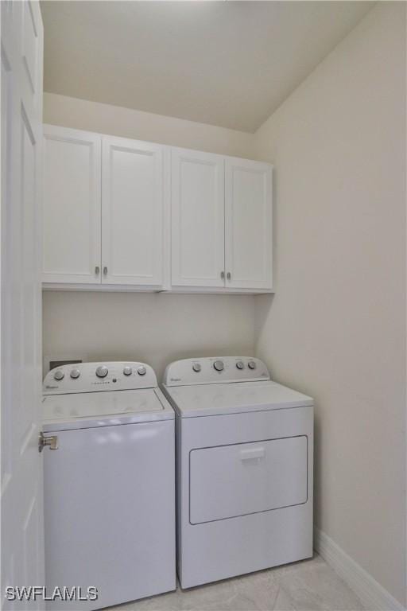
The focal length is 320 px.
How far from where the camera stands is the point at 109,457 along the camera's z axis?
55.0 inches

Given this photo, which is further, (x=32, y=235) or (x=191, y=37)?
(x=191, y=37)

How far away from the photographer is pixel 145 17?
4.76ft

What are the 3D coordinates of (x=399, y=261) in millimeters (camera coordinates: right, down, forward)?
(801, -180, 1300)

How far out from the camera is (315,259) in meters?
1.79

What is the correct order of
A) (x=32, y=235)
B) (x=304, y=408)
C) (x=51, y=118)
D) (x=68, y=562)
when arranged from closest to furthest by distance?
(x=32, y=235) < (x=68, y=562) < (x=304, y=408) < (x=51, y=118)

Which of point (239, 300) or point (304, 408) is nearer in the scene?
point (304, 408)

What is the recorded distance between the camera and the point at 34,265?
1.02 meters

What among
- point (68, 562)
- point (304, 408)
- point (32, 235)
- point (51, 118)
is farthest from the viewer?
point (51, 118)

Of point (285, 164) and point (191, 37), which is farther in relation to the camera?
point (285, 164)

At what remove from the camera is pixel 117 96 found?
2.02 m

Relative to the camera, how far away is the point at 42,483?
1169mm

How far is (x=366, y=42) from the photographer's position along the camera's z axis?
1.44 metres

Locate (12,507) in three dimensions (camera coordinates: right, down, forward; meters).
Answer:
(-0.44, 0.46, 0.73)

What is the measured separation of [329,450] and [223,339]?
3.35ft

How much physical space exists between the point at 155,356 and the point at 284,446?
102 centimetres

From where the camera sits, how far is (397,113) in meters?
1.30

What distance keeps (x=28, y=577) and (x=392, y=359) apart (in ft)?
4.79

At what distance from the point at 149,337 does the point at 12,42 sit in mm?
1692

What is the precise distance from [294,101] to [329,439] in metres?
1.99

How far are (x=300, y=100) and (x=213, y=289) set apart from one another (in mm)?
1247

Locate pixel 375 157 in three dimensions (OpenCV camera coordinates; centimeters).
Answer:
(76, -65, 141)

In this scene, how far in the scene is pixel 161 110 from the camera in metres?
2.18
